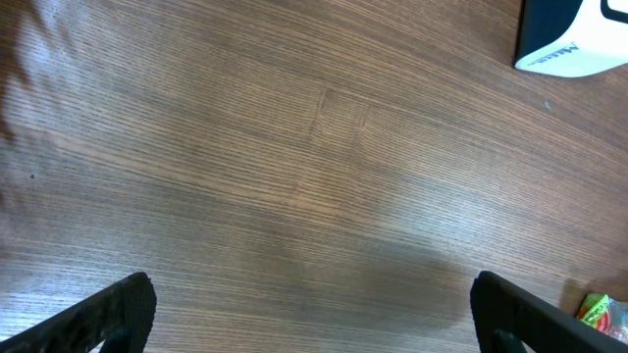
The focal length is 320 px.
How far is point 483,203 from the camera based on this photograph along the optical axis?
28.8 cm

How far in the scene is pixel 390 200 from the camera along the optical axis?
0.868 feet

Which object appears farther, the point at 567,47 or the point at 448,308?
the point at 448,308

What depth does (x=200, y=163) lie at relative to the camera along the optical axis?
22.4 cm

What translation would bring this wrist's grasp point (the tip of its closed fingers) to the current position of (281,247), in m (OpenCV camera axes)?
(-0.026, 0.020, 0.150)

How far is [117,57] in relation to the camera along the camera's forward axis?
0.673ft

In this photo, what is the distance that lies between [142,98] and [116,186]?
62 millimetres

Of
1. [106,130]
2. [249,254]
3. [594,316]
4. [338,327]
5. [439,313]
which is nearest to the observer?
[106,130]

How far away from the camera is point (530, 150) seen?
296mm

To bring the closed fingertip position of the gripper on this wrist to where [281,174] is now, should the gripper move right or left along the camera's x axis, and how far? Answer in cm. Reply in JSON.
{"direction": "left", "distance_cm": 2.5}

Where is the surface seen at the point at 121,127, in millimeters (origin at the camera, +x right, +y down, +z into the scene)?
(-129, -33, 210)

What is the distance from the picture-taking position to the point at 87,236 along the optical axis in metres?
0.211

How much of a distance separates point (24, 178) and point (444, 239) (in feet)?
1.030

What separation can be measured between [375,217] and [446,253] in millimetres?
80

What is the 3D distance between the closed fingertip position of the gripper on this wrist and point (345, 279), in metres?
0.176

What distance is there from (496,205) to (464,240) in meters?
0.045

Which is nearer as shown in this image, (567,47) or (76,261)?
(76,261)

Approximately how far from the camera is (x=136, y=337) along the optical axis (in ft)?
0.285

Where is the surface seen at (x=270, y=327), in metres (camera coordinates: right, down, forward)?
(-0.036, 0.118, 0.250)

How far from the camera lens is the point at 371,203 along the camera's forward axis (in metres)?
0.260

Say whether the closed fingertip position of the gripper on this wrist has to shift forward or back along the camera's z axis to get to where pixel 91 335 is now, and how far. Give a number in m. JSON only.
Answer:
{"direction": "back", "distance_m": 0.025}

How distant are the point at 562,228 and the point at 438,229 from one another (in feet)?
0.473

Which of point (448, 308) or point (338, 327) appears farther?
point (448, 308)

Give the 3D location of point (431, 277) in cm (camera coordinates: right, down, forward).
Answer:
(10.2, 9.0, 28.2)

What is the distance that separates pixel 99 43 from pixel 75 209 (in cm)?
10.9

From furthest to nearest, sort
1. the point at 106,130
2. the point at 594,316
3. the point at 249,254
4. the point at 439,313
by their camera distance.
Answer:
the point at 594,316
the point at 439,313
the point at 249,254
the point at 106,130

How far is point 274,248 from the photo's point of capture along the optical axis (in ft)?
0.801
